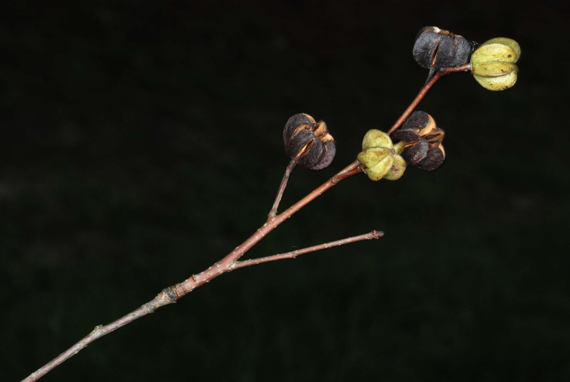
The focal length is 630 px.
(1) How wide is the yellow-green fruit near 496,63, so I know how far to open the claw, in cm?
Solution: Somewhere near 1.0 centimetres.
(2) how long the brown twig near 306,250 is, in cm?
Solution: That's around 2.9 centimetres.
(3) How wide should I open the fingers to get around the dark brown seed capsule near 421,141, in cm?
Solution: It's about 1.2 centimetres across.
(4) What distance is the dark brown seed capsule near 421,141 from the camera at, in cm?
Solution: The camera is 11.9 centimetres from the dark brown seed capsule near 421,141.
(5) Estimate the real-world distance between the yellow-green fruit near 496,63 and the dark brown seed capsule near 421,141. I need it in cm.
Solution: They're about 2.2 centimetres apart.
